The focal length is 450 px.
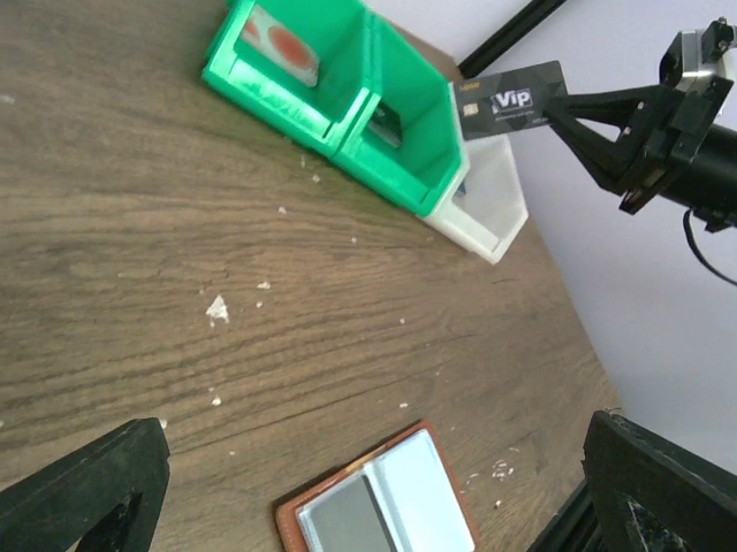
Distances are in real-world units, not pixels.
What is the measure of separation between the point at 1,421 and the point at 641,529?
0.238 m

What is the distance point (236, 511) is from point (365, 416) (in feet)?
0.382

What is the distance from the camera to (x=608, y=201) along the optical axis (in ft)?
2.413

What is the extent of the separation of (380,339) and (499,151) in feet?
1.118

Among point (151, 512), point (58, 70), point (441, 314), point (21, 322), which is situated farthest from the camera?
point (441, 314)

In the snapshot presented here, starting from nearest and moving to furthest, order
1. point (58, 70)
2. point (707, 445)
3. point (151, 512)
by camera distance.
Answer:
point (151, 512)
point (58, 70)
point (707, 445)

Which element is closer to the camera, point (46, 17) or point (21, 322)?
point (21, 322)

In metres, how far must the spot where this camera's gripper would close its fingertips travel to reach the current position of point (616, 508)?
0.047

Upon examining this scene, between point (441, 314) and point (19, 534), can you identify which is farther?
point (441, 314)

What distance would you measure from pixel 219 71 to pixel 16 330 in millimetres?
223

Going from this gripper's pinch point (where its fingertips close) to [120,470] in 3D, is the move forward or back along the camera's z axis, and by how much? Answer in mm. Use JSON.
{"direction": "back", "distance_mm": 17}

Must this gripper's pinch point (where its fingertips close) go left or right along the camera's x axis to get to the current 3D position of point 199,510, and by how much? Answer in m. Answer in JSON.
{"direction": "left", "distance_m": 0.090}

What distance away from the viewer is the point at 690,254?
668 mm

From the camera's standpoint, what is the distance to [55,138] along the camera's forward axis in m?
0.262

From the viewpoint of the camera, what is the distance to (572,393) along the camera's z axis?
59.2cm

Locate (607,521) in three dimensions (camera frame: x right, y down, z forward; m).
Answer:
(0.045, 0.047, 0.086)

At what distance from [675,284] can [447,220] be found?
440mm

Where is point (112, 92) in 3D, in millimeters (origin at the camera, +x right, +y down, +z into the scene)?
(-176, -127, 302)

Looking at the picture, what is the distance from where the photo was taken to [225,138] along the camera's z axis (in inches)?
13.99

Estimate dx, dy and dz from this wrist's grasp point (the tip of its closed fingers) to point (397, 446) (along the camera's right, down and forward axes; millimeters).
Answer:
(17, 88, 235)

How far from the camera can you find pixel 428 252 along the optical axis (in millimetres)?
493

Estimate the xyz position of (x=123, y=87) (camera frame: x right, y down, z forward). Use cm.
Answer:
(-17.3, -13.3, 30.9)

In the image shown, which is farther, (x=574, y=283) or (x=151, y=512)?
(x=574, y=283)

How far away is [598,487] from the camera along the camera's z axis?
9.0 centimetres

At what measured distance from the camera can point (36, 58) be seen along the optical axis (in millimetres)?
275

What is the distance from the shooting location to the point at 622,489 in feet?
0.265

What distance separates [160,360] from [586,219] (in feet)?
2.339
